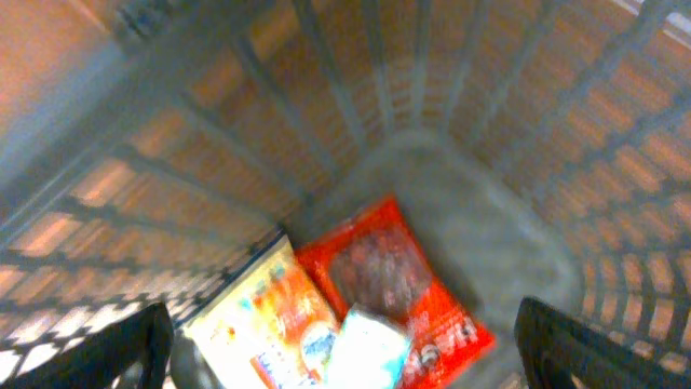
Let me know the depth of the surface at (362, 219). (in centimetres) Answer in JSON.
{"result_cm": 33.3}

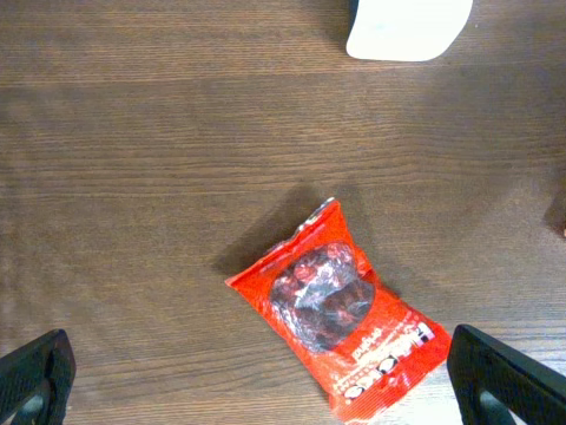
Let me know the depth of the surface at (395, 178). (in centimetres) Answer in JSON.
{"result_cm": 35.6}

